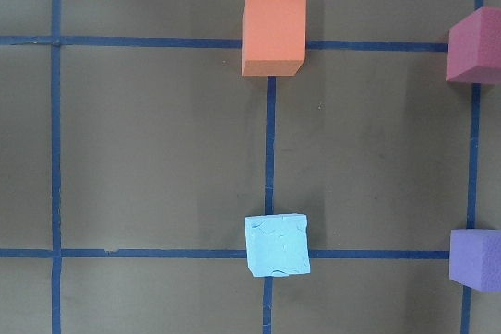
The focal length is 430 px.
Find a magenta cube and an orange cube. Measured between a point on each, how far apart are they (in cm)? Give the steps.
Magenta cube: pixel (481, 45), depth ≈ 42.9 cm
Orange cube: pixel (273, 36), depth ≈ 42.4 cm
Gap in the image plane ≈ 20.9 cm
Depth gap = 42.9 - 42.4 = 0.5 cm
Distance = sqrt(gap in the image plane^2 + depth gap^2) = sqrt(20.9^2 + 0.5^2) = 20.9 cm
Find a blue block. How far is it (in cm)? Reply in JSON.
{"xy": [277, 245], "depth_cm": 43.8}
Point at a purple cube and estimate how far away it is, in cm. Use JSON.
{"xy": [483, 258], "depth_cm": 44.3}
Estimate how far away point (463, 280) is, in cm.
47.4
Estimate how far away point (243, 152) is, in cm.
49.1
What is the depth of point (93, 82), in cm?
48.1
